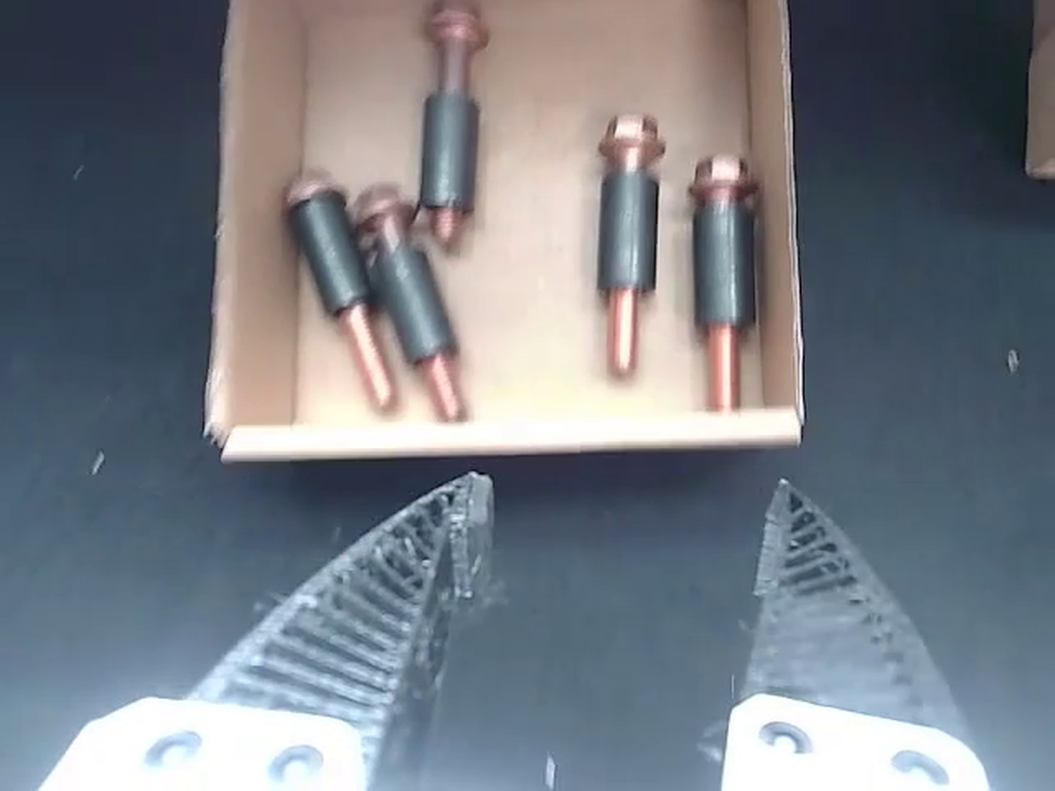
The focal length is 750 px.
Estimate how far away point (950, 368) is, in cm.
22.7
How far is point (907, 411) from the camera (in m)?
0.228
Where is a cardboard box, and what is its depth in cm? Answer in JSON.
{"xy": [327, 78], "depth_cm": 26.2}
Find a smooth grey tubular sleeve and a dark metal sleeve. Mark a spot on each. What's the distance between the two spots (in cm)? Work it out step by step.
Smooth grey tubular sleeve: pixel (722, 223), depth ≈ 23.1 cm
Dark metal sleeve: pixel (628, 190), depth ≈ 23.4 cm
Offset in the image plane ≈ 3.1 cm
Depth offset = 23.4 - 23.1 = 0.3 cm
Distance = √(offset in the image plane² + depth offset²) = √(3.1² + 0.3²) = 3.1 cm
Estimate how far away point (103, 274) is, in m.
0.266
